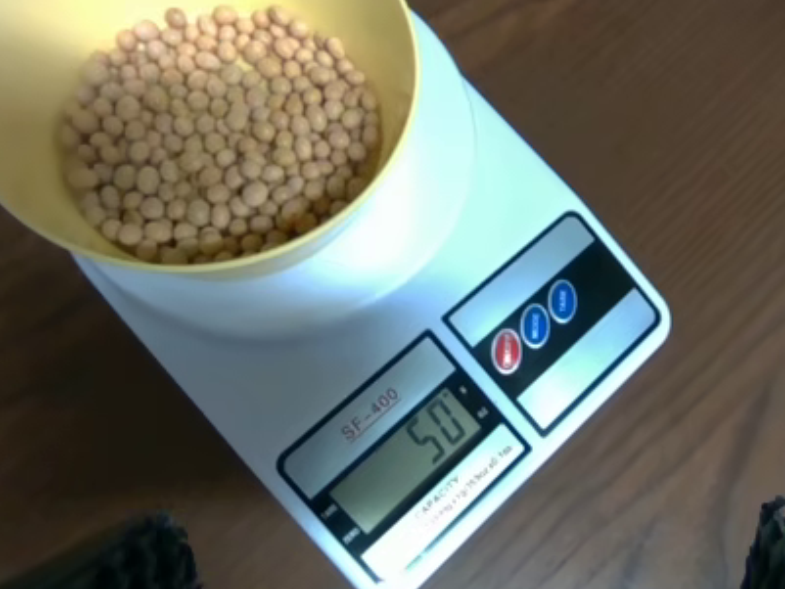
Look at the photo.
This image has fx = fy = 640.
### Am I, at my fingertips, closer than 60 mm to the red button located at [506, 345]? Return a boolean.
False

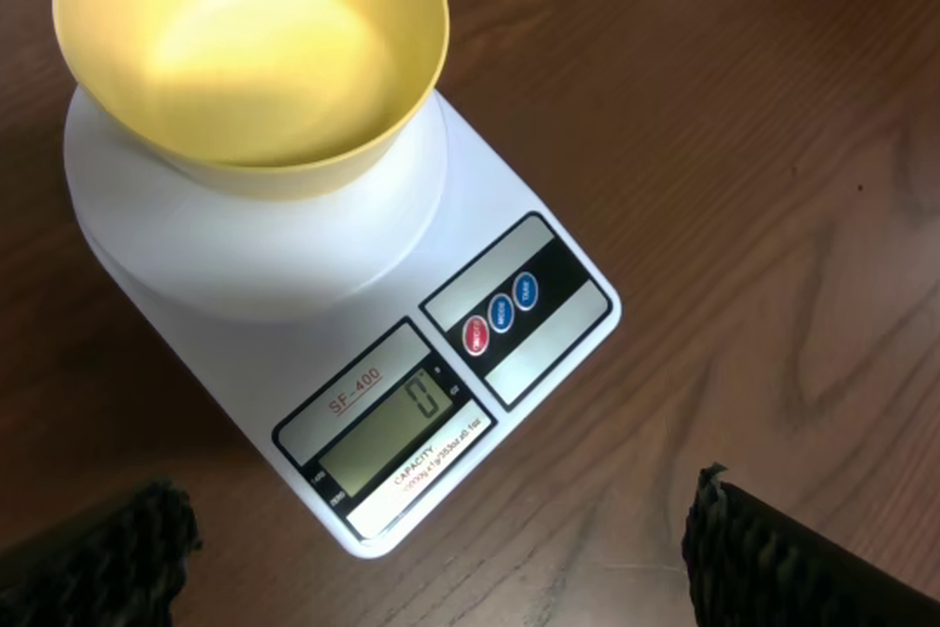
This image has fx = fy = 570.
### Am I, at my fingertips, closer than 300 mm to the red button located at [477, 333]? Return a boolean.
True

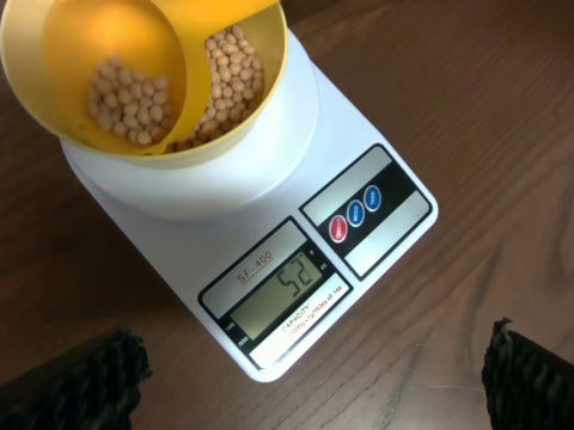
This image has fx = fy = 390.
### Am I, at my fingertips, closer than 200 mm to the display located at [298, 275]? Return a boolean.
True

